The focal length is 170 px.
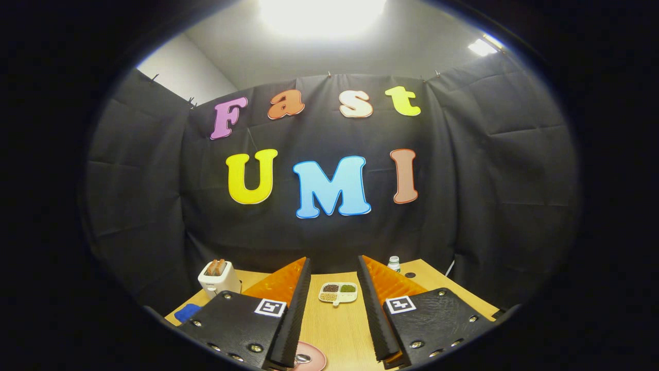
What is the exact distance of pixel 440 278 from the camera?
0.51 metres

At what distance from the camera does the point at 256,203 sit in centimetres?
68.1

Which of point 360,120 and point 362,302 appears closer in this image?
point 362,302

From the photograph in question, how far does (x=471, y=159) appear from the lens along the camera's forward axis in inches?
23.70

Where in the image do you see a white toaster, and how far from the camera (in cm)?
[219,278], 36.5 cm

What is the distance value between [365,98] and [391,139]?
31.0cm

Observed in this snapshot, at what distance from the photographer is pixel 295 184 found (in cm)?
70.5

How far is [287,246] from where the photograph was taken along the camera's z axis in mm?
684

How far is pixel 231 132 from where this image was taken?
2.287 feet

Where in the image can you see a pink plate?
(315,360)

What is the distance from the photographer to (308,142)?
0.72m

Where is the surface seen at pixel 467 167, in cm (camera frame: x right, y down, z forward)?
(67.8, -12.1, 63.4)

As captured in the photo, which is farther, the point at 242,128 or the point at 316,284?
the point at 242,128

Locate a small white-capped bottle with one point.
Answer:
[394,263]

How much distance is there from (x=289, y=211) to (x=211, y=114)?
2.690 feet

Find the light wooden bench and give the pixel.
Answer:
(334, 324)

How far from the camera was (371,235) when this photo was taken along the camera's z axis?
2.369 feet

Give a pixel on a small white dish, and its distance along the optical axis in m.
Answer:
[338, 292], 0.530 m

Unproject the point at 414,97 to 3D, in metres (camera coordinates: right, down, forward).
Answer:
(0.489, -0.628, 0.772)

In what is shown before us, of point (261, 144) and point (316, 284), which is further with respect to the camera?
point (261, 144)

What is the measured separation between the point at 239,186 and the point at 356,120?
26.15 inches

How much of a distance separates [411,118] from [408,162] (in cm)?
30.2
